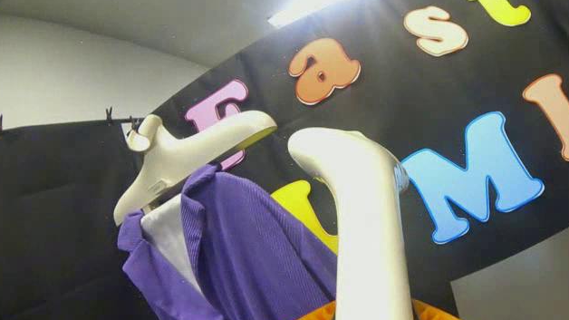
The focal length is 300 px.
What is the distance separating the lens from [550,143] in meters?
0.590

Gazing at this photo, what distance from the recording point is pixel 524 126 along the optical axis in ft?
2.088

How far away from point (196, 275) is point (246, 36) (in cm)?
361.2

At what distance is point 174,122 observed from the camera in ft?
3.890

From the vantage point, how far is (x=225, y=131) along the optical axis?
0.412 meters

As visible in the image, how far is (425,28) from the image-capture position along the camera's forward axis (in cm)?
81.5

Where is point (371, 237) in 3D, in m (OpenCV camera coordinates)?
(0.037, 0.039, 0.122)

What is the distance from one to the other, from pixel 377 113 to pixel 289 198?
40.5 cm

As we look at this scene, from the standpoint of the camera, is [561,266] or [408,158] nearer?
[561,266]

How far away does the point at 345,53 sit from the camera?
93.7cm

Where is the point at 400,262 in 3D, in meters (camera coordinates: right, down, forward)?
(0.048, 0.051, 0.114)

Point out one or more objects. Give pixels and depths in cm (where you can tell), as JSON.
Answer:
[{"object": "steamer", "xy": [370, 262], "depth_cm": 11.3}, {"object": "purple shirt", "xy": [238, 262], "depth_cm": 34.7}, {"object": "cream hanger", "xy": [184, 158]}]

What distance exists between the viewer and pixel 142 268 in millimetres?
392

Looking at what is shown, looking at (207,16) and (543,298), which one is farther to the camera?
(207,16)

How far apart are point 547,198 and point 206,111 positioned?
46.65 inches

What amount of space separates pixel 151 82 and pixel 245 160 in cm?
213.5

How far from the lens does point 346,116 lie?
2.977 feet

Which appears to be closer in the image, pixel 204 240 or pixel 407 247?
pixel 204 240
